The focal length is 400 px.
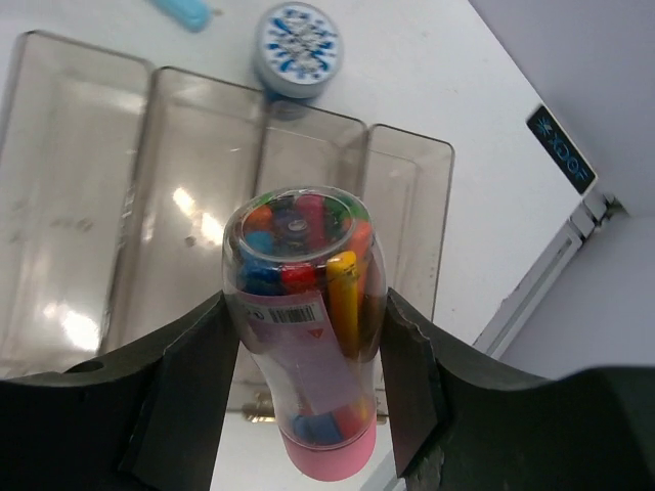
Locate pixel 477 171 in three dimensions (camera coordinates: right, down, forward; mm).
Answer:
(154, -83, 412)

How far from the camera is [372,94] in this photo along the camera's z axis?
37.9cm

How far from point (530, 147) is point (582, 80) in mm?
77

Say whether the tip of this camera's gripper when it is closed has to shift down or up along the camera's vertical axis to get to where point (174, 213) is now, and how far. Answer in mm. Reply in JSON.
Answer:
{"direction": "up", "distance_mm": 48}

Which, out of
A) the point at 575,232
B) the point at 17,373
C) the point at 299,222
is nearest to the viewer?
the point at 299,222

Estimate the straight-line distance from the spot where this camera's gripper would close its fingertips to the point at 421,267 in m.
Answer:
0.253

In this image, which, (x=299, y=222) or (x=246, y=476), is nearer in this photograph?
(x=299, y=222)

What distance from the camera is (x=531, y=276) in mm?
444

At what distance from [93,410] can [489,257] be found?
1.353 feet

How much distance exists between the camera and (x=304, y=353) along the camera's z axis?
0.124 metres

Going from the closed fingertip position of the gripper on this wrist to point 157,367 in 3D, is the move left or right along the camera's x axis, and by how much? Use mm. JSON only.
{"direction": "left", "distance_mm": 26}

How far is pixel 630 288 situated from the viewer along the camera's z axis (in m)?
0.400

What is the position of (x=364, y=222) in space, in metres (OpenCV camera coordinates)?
(0.011, -0.009, 0.124)

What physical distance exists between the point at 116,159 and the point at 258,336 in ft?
0.847

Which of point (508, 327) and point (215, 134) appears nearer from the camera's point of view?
point (215, 134)

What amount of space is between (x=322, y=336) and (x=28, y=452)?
0.081m

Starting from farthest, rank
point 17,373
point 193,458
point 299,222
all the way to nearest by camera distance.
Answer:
point 17,373
point 299,222
point 193,458

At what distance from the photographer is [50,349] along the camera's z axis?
0.973ft

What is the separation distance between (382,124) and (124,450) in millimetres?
359

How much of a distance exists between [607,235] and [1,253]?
24.02 inches

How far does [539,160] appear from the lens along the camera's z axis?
437mm

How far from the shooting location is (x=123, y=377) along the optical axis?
0.066 m

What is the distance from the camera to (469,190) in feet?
1.340

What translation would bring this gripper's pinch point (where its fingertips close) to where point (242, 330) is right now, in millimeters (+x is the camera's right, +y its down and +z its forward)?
(-21, 9, -20)

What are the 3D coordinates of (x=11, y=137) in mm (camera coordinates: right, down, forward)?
(-234, -84, 293)

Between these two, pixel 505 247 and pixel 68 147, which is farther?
pixel 505 247

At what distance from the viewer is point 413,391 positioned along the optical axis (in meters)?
0.093
